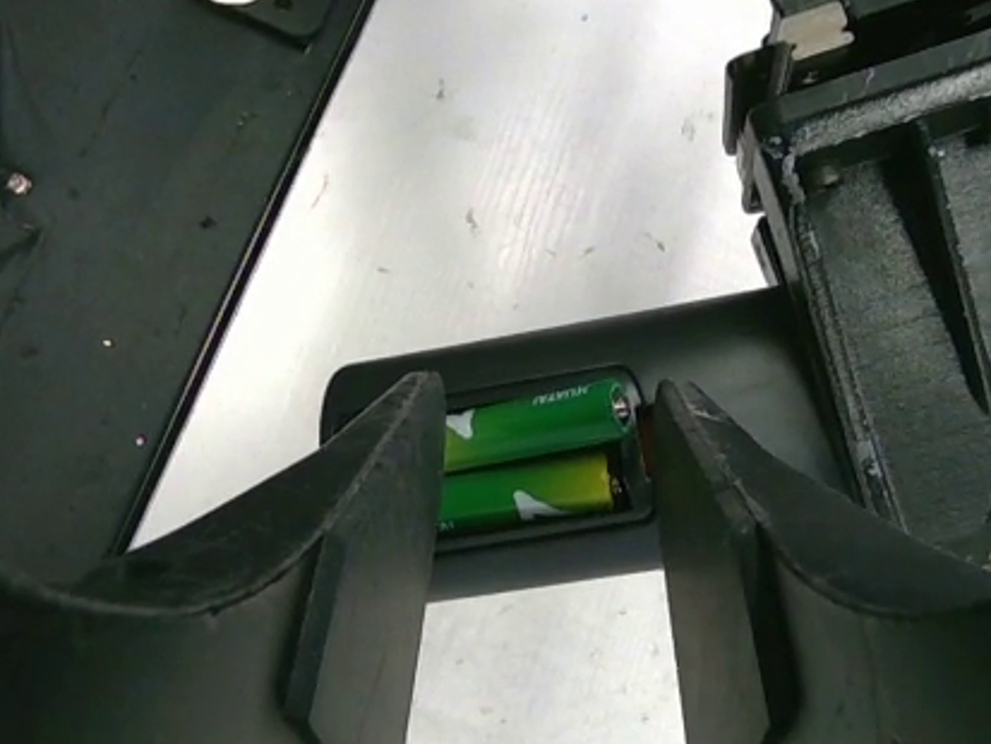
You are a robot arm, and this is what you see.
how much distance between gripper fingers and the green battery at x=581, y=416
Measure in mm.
11

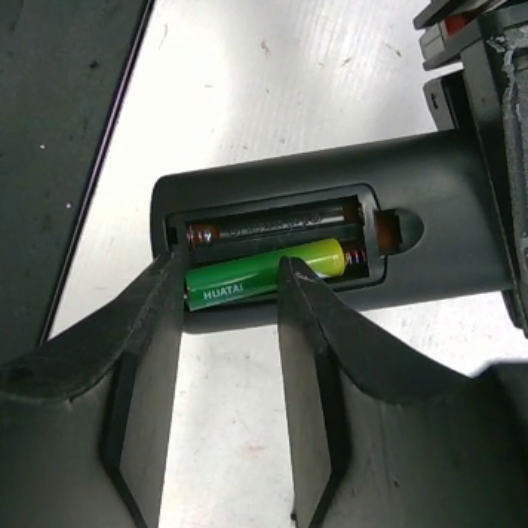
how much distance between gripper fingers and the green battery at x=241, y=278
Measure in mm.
4

